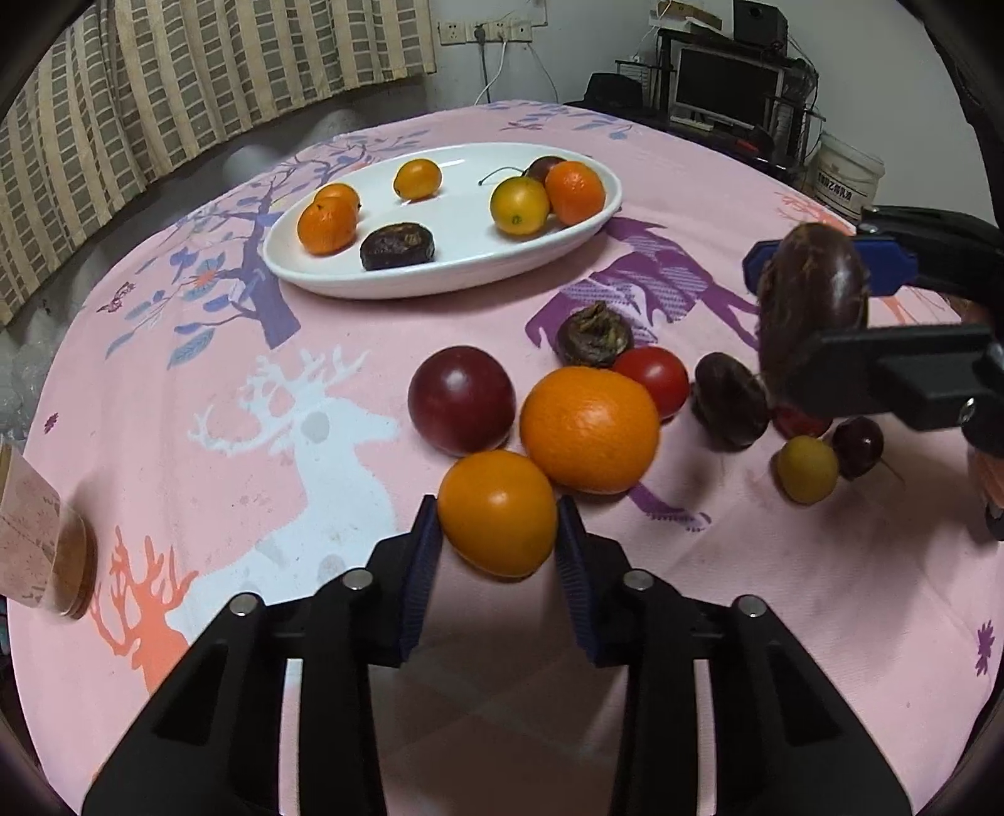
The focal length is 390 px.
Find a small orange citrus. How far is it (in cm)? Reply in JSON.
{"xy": [496, 512], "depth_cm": 9.8}
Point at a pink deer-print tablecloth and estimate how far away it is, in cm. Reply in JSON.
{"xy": [189, 390], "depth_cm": 17.6}
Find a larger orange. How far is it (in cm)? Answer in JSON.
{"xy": [590, 427], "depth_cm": 10.8}
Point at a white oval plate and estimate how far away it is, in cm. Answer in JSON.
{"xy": [440, 277], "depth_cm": 16.6}
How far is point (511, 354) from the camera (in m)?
0.171
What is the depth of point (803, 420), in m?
0.121
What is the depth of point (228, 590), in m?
0.109
